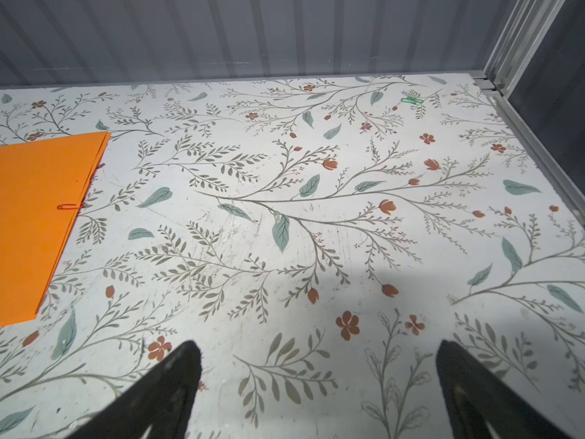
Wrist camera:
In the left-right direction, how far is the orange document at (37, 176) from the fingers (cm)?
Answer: left: 28.5
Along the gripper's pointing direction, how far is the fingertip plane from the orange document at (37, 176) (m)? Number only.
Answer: 0.169
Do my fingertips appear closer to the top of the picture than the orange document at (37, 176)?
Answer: no
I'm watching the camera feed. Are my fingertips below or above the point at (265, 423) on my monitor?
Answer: above
